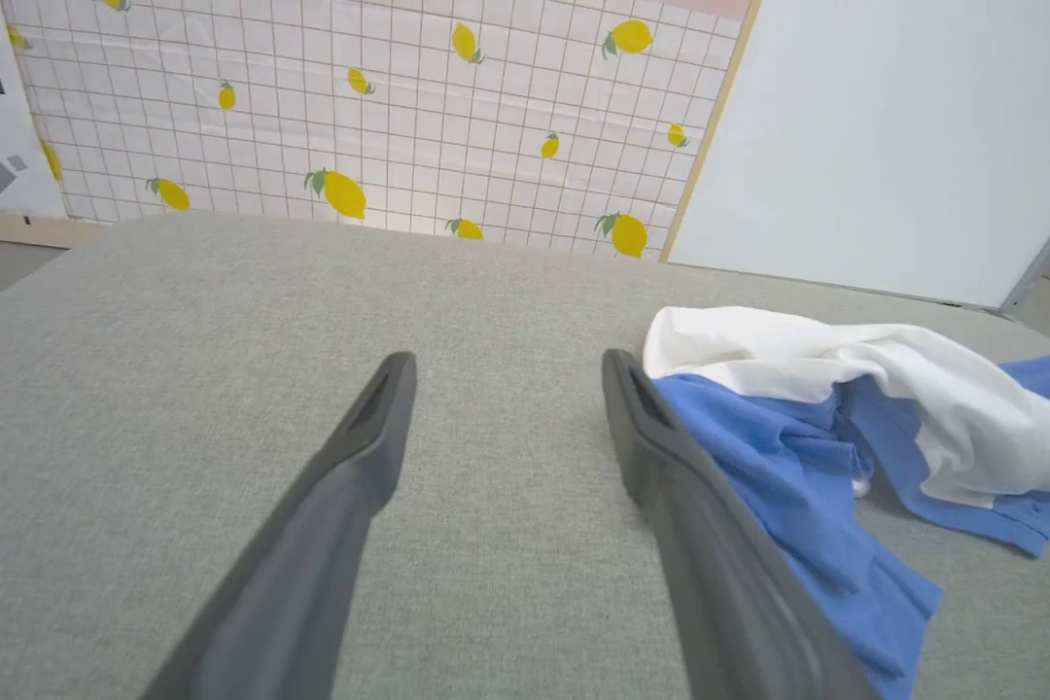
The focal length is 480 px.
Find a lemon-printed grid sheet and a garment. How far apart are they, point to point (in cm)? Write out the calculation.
Lemon-printed grid sheet: pixel (489, 120), depth: about 87.4 cm
Garment: pixel (809, 400), depth: about 23.3 cm
Difference in the image plane: about 45.7 cm
Depth difference = 87.4 - 23.3 = 64.1 cm
Distance = sqrt(difference in the image plane^2 + depth difference^2) = sqrt(45.7^2 + 64.1^2) = 78.7 cm
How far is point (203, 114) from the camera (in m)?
0.852
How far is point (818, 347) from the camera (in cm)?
25.4
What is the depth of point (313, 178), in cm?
92.7
